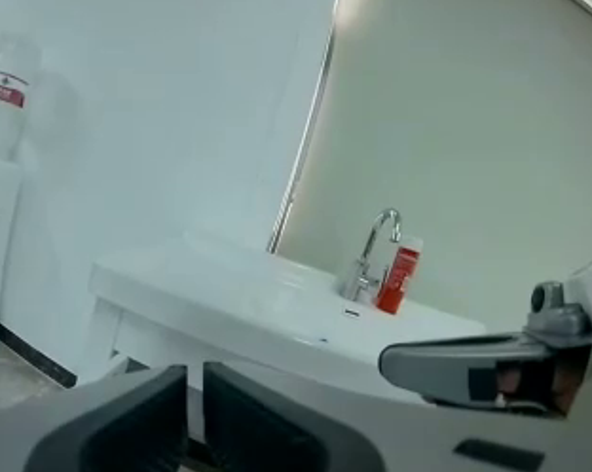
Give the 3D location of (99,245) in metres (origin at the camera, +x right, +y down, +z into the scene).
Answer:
(-0.665, 0.040, 0.825)

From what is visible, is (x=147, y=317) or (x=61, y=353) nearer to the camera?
(x=147, y=317)

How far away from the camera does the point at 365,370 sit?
378 millimetres

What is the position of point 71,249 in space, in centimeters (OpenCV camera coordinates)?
(-79.1, 5.8, 81.1)

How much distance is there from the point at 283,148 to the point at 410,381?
805mm

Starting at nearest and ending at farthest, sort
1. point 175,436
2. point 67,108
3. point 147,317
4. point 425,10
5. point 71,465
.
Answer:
point 71,465
point 175,436
point 147,317
point 67,108
point 425,10

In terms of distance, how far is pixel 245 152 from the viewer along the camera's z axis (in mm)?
869

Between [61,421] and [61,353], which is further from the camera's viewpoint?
[61,353]

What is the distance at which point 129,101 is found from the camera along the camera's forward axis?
2.672 ft

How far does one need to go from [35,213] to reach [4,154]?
0.268 m

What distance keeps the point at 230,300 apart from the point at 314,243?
0.643 m

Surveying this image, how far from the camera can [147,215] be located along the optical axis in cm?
84.1

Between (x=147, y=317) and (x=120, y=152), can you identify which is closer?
(x=147, y=317)

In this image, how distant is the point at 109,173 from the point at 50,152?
0.297 m

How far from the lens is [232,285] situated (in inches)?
19.58

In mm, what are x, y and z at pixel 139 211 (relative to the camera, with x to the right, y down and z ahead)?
(-506, -81, 837)

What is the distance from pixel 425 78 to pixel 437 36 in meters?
0.219

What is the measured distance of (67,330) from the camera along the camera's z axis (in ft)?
2.694

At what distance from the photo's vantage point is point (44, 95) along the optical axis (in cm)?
76.5

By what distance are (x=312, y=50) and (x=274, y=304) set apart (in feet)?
2.760

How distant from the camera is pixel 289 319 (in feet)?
1.400

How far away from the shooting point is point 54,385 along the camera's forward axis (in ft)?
2.694

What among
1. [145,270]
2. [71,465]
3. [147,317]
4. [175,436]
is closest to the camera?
[71,465]
